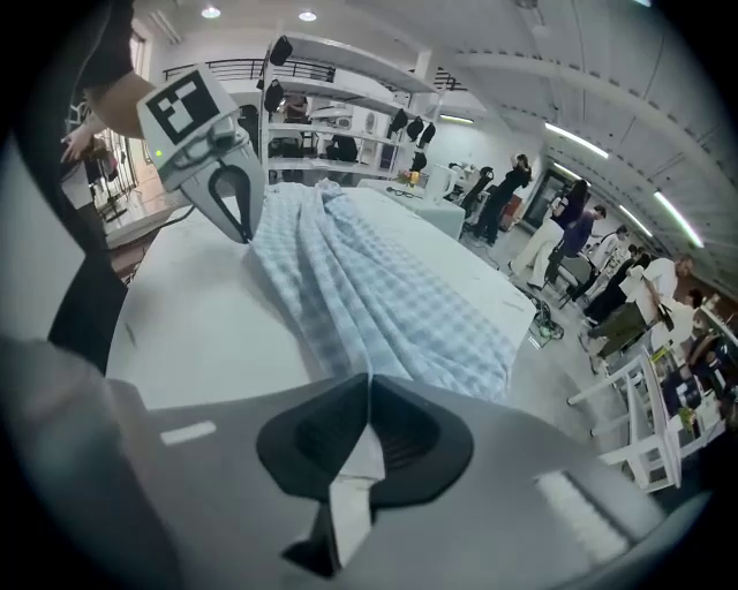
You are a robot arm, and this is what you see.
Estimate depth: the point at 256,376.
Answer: Roughly 12.4 cm.
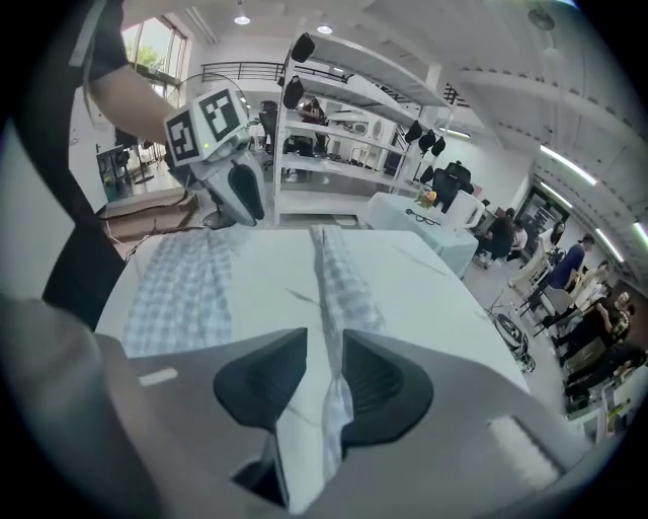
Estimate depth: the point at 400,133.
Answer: Roughly 343.2 cm.
